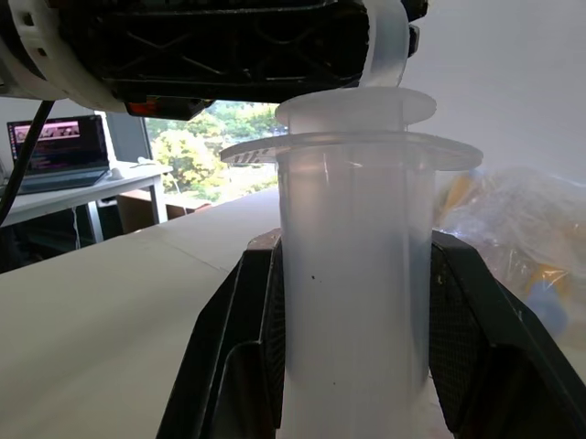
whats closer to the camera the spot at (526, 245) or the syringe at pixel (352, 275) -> the syringe at pixel (352, 275)
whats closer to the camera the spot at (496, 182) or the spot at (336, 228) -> the spot at (336, 228)
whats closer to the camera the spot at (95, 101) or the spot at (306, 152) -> the spot at (306, 152)
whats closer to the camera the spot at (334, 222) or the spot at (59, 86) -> the spot at (334, 222)
